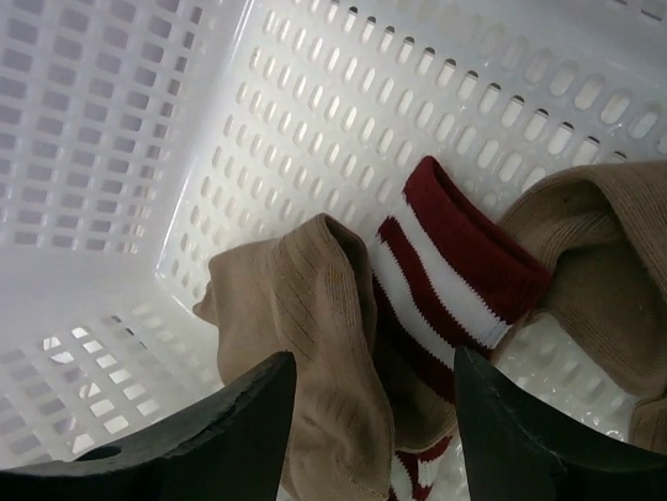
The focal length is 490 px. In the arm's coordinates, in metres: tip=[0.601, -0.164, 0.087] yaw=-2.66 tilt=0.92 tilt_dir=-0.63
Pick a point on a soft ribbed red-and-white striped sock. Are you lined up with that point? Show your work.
Soft ribbed red-and-white striped sock: pixel (455, 281)
Going straight down, the gripper lands at: (414, 346)
Offset right in the picture ≈ 0.018 m
Offset up in the picture ≈ 0.023 m
Picture right, in the arm's axes = (cos(yaw), sin(yaw)) = (cos(-2.66), sin(-2.66)) = (-0.886, -0.463)
Picture up, in the arm's axes = (-sin(yaw), cos(yaw)) = (0.463, -0.886)
Move = offset right × picture right + offset up × picture up = 0.018 × (-0.886, -0.463) + 0.023 × (0.463, -0.886) = (-0.005, -0.029) m
New position = tip + move = (0.601, -0.164) + (-0.005, -0.029) = (0.596, -0.193) m
Length of the move = √((-0.005)² + (-0.029)²) = 0.029 m
Lined up (within 0.02 m)? 0.029 ≥ 0.02, so no
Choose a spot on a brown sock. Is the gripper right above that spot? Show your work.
Brown sock: pixel (294, 293)
Going straight down, the gripper lands at: (414, 346)
Offset right in the picture ≈ -0.039 m
Offset up in the picture ≈ 0.018 m
Picture right, in the arm's axes = (cos(yaw), sin(yaw)) = (cos(-2.66), sin(-2.66)) = (-0.886, -0.463)
Picture up, in the arm's axes = (-sin(yaw), cos(yaw)) = (0.463, -0.886)
Move = offset right × picture right + offset up × picture up = -0.039 × (-0.886, -0.463) + 0.018 × (0.463, -0.886) = (0.043, 0.002) m
New position = tip + move = (0.601, -0.164) + (0.043, 0.002) = (0.644, -0.162) m
Length of the move = √(0.043² + 0.002²) = 0.043 m
Lined up (within 0.02 m)? 0.043 ≥ 0.02, so no
